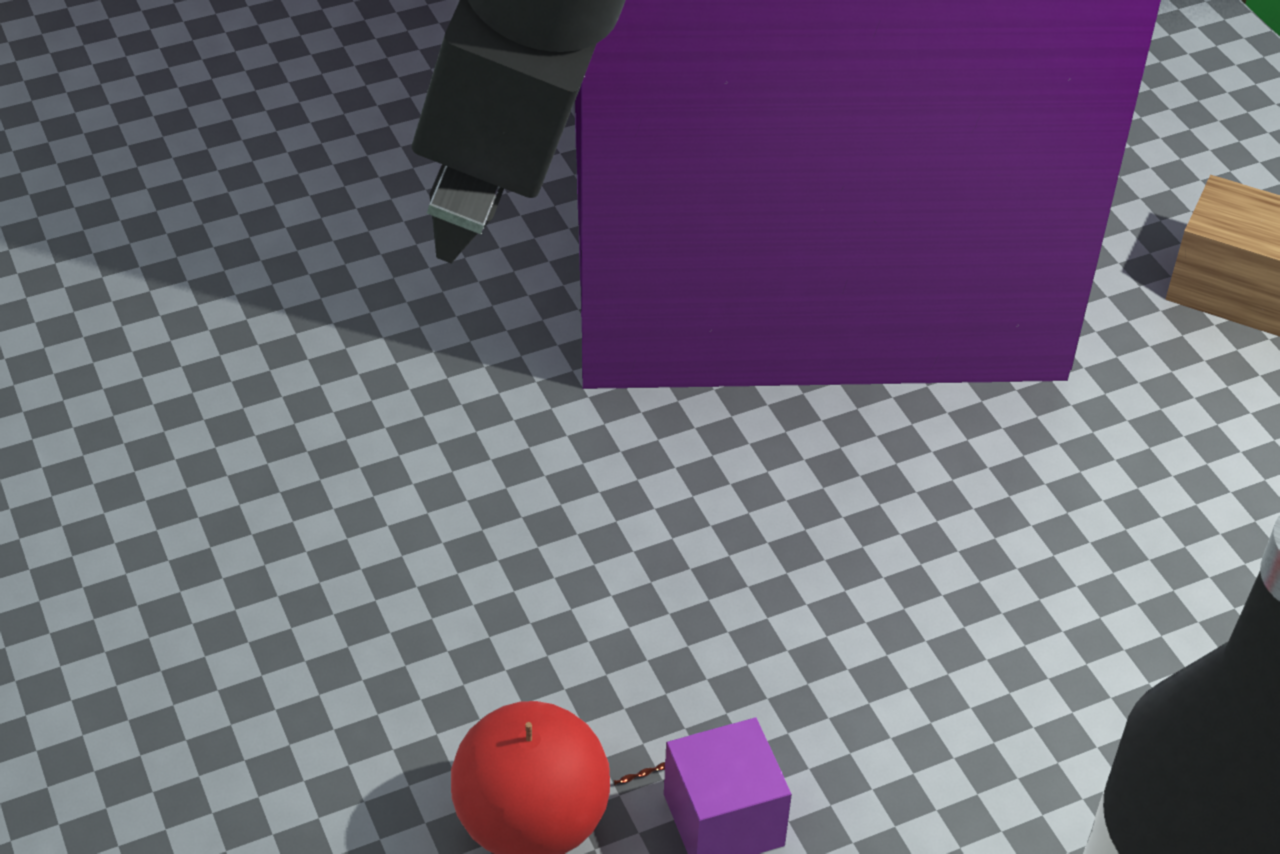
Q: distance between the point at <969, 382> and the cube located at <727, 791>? Around 31.0 cm.
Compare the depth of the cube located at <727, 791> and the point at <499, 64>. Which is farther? That's the cube located at <727, 791>.
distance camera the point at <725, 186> 98.0 cm, roughly.
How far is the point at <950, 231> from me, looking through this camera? The depth is 100.6 cm.
